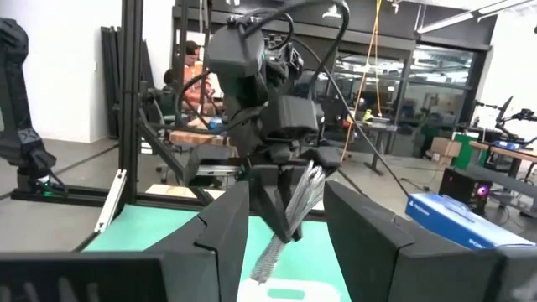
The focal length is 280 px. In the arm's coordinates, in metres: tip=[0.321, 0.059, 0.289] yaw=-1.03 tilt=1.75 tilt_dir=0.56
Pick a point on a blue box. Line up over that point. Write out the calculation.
Blue box: at (442, 214)
Going straight down, the gripper lands: below the image
Error right in the image: about 0.289 m
Error up in the image: about 0.306 m
Image right, in the arm's axes = (cos(yaw), sin(yaw)) = (cos(-1.03), sin(-1.03)) = (0.515, -0.857)
Image up, in the arm's axes = (-sin(yaw), cos(yaw)) = (0.857, 0.515)
Move = error right * image right + error up * image up = 0.289 * (0.515, -0.857) + 0.306 * (0.857, 0.515) = (0.411, -0.090) m
Goal = tip + move = (0.321, 0.059) + (0.411, -0.090) = (0.732, -0.031) m
Length of the move = sqrt(0.411^2 + (-0.090)^2) = 0.421 m
Already lined up (within 0.02 m)? 0.421 >= 0.02, so no
